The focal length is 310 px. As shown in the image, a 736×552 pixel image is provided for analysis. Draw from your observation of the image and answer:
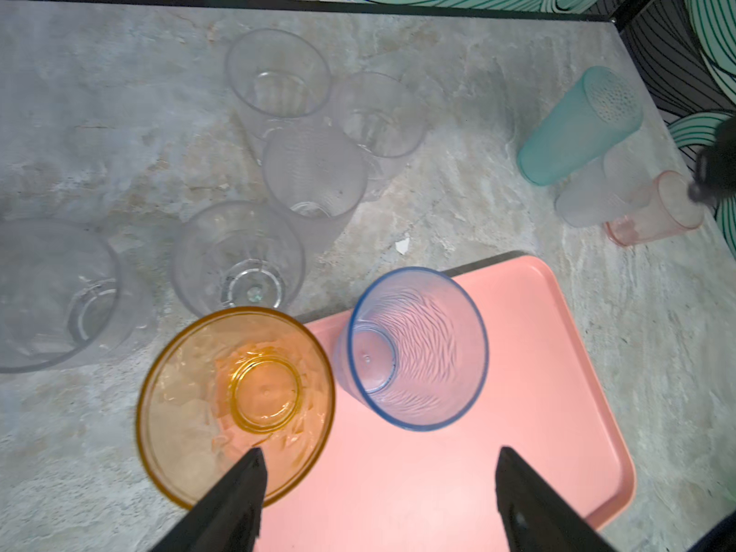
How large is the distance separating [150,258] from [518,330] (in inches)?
14.85

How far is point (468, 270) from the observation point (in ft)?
1.166

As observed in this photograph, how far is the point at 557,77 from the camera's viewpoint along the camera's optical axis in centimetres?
48.9

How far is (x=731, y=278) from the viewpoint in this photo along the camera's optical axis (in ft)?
1.517

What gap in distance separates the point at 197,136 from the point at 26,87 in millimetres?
141

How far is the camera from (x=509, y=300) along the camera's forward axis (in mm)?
353

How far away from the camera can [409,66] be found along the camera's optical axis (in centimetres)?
41.6

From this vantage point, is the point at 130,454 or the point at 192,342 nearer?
the point at 192,342

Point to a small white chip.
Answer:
(402,245)

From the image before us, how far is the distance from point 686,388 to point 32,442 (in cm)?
67.3

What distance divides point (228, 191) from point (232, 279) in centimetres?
8.7

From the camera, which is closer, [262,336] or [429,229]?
[262,336]

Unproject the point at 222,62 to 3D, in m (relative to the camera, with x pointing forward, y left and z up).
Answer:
(0.352, 0.159, 0.220)

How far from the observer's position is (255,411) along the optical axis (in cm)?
26.3

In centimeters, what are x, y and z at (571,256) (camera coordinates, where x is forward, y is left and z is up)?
(39.6, -26.8, 2.3)

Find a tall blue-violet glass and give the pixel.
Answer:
[416,348]

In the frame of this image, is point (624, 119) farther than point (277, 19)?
No

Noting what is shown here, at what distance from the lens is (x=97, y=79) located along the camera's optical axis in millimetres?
313

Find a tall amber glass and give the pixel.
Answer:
(238, 407)

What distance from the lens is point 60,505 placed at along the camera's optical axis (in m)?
0.225

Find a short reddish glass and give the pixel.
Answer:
(653,215)
